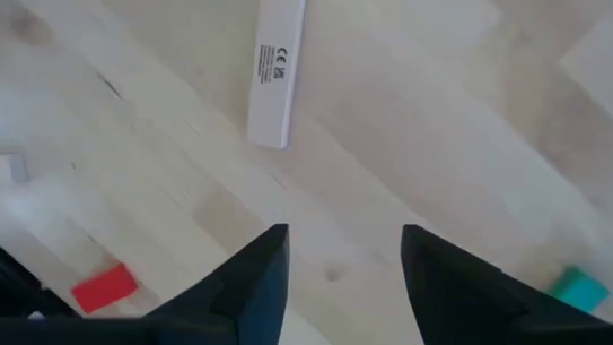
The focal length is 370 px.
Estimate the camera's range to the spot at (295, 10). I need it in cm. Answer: 26.2
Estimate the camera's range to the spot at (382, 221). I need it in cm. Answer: 29.7
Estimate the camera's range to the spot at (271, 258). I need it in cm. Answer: 7.8
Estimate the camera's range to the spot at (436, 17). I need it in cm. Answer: 25.1
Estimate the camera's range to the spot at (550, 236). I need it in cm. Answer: 27.1
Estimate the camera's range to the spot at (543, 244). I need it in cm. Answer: 27.4
